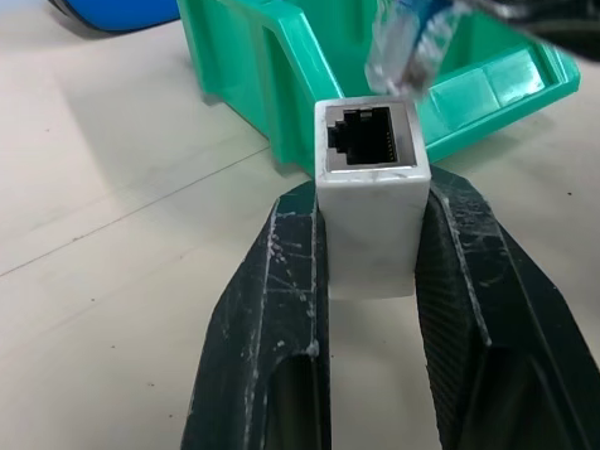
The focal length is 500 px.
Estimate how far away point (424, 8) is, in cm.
6.4
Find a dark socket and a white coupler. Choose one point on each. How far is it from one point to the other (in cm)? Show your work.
Dark socket: at (369, 134), depth ≈ 8.7 cm
White coupler: at (372, 190), depth ≈ 7.7 cm
Offset in the image plane ≈ 0.9 cm
Depth offset = 8.7 - 7.7 = 1.0 cm
Distance = √(offset in the image plane² + depth offset²) = √(0.9² + 1.0²) = 1.3 cm
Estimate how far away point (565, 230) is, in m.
0.161
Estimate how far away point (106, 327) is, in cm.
14.5
